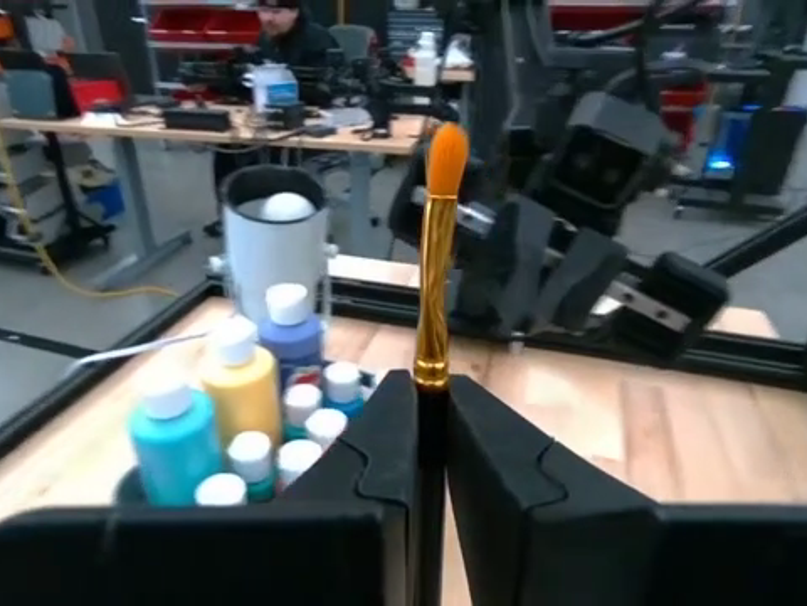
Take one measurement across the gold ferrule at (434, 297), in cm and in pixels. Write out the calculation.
True size ≈ 3.4 cm
Opposite edges: (431, 387), (439, 196)
Size in the image = √((439 - 431)² + (387 - 196)²) = 191 px
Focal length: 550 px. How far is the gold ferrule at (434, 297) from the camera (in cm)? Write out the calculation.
Distance = focal length · true size / size in the image = 550 · 3.4 / 191 = 9.8 cm
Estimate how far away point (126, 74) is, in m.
2.46
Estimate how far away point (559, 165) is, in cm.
30.8
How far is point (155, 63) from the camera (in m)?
4.52
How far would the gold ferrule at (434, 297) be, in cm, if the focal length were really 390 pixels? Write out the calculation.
Distance = focal length · true size / size in the image = 390 · 3.4 / 191 = 6.9 cm
